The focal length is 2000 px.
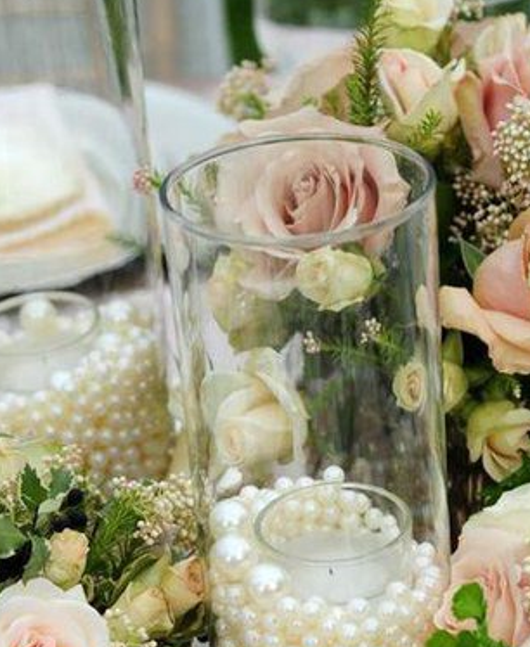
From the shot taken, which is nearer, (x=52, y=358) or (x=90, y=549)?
(x=90, y=549)

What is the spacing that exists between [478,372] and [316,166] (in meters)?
0.18

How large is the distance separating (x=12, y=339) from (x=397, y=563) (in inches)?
15.2

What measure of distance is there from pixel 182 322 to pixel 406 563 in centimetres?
15

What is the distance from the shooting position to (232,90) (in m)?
1.21

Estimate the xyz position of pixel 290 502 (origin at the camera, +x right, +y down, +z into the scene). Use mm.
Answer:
(12, 83, 927)

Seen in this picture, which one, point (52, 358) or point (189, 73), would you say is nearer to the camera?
point (52, 358)

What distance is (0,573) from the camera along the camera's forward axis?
2.90ft

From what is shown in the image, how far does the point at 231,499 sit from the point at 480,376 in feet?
0.63

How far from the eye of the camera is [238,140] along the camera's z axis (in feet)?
3.27

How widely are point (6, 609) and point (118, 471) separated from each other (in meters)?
0.34

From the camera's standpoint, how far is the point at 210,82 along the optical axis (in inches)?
76.4

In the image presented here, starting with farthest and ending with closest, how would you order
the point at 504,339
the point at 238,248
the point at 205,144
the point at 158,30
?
1. the point at 158,30
2. the point at 205,144
3. the point at 504,339
4. the point at 238,248

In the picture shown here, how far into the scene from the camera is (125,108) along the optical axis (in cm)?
121

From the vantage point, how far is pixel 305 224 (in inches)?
36.9

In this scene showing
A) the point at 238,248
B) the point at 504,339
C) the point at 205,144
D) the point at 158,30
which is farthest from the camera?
the point at 158,30

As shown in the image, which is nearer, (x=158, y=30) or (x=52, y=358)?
(x=52, y=358)

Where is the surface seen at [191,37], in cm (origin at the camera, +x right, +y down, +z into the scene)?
(-9, -35, 250)

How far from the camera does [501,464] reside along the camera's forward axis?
1.05 m

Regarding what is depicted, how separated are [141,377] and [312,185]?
0.97ft

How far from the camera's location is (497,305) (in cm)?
103

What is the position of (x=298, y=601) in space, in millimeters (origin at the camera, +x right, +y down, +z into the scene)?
(15, 125, 896)

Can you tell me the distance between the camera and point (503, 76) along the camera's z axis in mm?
1053
